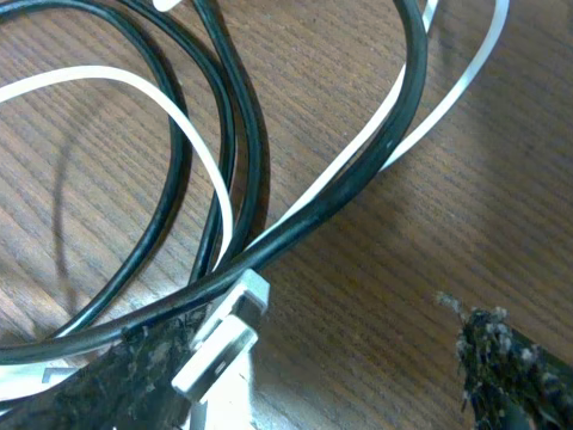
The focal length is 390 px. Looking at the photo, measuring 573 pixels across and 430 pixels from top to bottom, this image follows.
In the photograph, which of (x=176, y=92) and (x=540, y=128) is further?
(x=176, y=92)

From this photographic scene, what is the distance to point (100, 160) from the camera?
138mm

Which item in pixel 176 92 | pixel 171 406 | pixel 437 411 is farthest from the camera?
pixel 176 92

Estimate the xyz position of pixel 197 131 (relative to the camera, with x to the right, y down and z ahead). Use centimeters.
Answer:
(-3.0, -2.8, 13.3)

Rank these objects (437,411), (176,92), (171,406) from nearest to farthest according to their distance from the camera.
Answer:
(171,406)
(437,411)
(176,92)

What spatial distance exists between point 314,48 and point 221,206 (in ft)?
0.202

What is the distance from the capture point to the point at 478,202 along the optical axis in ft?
0.381

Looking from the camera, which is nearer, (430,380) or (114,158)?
(430,380)

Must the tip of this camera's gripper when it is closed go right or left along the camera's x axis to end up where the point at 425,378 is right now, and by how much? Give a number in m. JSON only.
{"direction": "right", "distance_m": 0.035}

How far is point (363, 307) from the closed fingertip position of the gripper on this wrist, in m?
0.029

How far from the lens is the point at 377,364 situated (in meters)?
0.115

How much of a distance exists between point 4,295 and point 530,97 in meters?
0.186

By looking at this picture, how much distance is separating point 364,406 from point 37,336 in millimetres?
109

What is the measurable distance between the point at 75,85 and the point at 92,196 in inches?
1.63

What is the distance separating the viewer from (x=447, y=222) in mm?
117

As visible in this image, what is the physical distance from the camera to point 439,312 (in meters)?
0.114

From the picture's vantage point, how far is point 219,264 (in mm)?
124

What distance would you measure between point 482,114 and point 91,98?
13.4cm

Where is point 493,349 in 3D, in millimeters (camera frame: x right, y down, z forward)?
(46, 30, 83)

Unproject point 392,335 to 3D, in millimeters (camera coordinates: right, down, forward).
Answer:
(32, 36, 116)

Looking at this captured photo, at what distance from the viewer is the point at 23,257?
0.453ft

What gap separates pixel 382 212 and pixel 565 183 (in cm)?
5.7

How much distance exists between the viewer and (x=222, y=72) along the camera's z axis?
0.135 metres

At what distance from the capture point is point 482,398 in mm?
88

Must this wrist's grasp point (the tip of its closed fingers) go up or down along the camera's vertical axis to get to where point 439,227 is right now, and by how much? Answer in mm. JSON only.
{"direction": "up", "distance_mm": 31}

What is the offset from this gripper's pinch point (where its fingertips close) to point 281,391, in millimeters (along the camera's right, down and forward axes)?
(-8, 20, 24)
